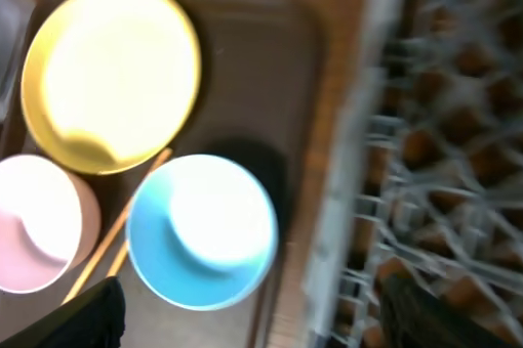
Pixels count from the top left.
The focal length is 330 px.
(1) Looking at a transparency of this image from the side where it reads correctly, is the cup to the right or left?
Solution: Left
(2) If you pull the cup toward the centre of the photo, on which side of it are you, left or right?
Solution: Right
